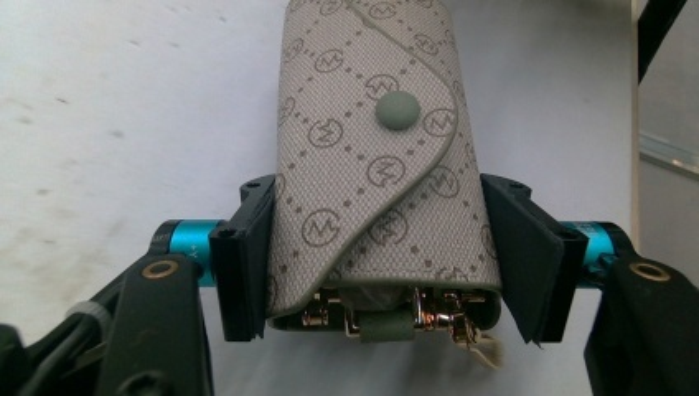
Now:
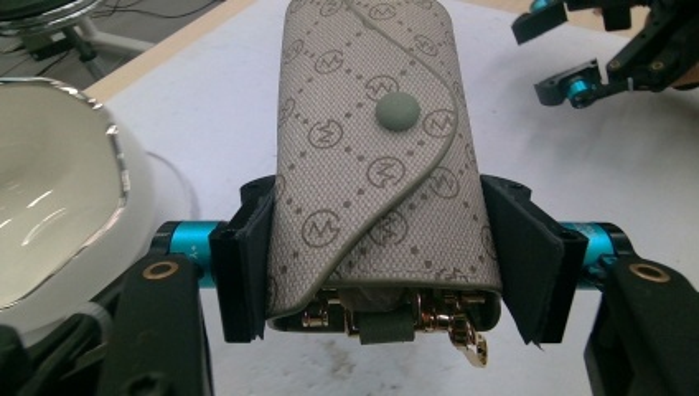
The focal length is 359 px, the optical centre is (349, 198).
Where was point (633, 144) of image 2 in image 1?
[498, 41]
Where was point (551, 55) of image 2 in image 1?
out of view
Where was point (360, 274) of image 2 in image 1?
moved
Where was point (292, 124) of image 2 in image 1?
moved
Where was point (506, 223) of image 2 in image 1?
on the gripper
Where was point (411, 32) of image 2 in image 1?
moved
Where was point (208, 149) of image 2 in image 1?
out of view
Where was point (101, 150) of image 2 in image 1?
out of view
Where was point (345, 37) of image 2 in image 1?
moved
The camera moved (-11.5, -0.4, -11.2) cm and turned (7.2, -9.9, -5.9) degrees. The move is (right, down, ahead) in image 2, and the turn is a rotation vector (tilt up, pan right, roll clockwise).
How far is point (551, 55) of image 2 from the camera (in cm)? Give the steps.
Match in image 1: out of view, so can't triangulate
Estimated depth ≈ 36.1 cm
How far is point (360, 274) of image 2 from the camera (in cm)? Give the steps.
Match in image 1: it moved, so can't triangulate
Estimated depth ≈ 8.0 cm
